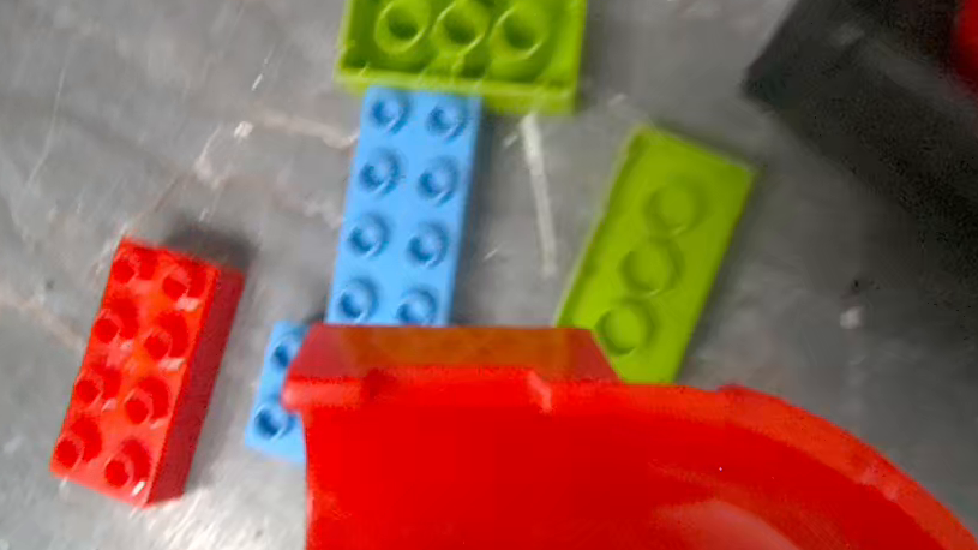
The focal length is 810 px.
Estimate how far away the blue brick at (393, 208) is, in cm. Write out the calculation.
Physical span ≈ 3.2 cm
Opposite edges: (346, 201), (465, 220)
Apparent span = √((465 - 346)² + (220 - 201)²) = 121 px
Distance from the camera = focal length · physical span / apparent span = 810 · 3.2 / 121 = 21.4 cm
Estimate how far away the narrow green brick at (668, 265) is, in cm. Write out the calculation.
Physical span ≈ 3.2 cm
Opposite edges: (591, 234), (713, 283)
Apparent span = √((713 - 591)² + (283 - 234)²) = 131 px
Distance from the camera = focal length · physical span / apparent span = 810 · 3.2 / 131 = 19.8 cm
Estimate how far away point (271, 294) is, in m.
0.236
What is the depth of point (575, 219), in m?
0.221
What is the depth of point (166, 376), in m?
0.219
